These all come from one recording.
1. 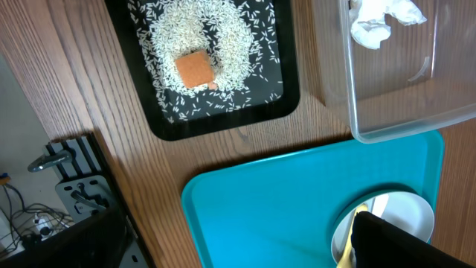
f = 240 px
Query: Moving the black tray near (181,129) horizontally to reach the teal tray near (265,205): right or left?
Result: right
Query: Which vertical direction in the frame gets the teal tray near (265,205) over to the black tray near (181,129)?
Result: up
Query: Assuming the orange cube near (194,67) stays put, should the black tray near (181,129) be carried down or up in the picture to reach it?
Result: up
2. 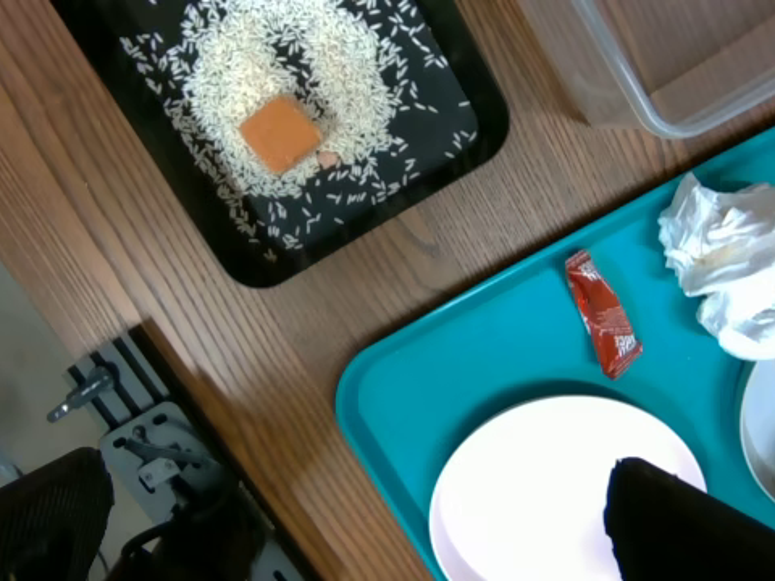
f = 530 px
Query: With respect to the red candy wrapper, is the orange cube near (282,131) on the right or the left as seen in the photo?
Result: left
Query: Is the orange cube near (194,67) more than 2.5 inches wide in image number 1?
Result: No
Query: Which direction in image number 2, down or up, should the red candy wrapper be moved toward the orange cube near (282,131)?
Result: up
